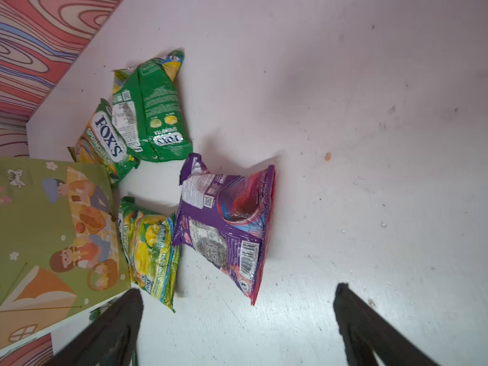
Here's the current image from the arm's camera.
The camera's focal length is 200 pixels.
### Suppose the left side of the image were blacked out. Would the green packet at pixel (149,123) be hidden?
Yes

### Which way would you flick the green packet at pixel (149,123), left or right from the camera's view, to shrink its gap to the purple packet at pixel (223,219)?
Right

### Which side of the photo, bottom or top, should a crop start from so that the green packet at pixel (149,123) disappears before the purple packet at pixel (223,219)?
Top

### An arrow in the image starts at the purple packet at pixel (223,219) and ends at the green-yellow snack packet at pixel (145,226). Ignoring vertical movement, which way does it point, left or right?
Left

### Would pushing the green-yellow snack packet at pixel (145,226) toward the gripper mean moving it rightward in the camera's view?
Yes

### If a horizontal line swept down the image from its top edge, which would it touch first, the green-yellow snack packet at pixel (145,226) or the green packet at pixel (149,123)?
The green packet

